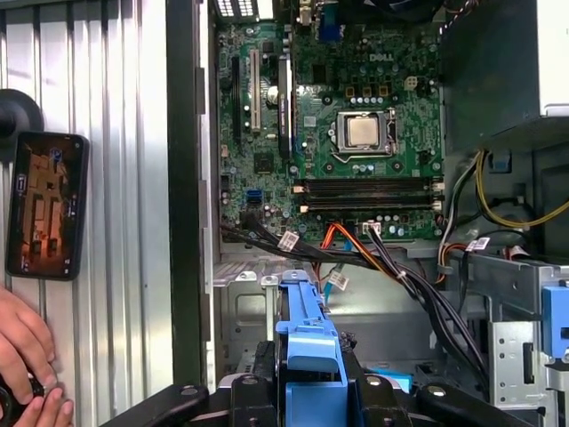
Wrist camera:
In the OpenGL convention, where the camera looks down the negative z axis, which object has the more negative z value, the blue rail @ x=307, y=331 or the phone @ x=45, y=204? the phone
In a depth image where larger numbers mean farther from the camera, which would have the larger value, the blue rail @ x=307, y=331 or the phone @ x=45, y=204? the phone
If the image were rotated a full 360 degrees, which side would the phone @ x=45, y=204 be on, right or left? left
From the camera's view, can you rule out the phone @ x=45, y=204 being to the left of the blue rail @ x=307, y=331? no
